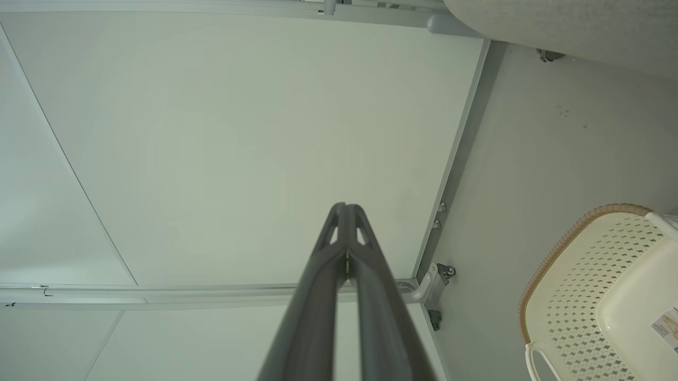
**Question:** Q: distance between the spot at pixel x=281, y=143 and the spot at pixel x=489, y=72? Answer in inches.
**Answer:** 24.8 in

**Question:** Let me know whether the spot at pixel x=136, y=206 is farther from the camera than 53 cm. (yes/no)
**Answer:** Yes

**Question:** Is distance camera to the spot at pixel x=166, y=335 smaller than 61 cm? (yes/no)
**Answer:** No

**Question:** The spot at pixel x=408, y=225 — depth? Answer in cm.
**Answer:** 97.7 cm

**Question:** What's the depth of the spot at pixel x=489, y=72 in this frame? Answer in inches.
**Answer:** 28.5 in

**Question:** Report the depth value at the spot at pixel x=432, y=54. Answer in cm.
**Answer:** 66.4 cm

